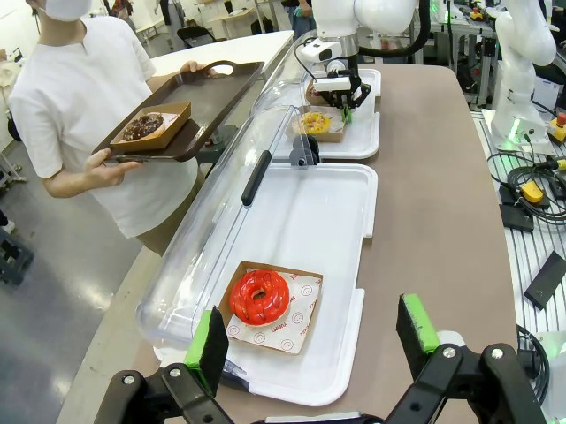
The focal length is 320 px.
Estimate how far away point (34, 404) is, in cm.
123.6
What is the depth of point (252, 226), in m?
0.610
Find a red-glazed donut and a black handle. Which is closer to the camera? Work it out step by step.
Red-glazed donut: pixel (256, 309), depth ≈ 45.4 cm
Black handle: pixel (248, 194), depth ≈ 37.9 cm
Depths: 37.9 < 45.4
Answer: black handle
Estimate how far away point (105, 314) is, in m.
1.614
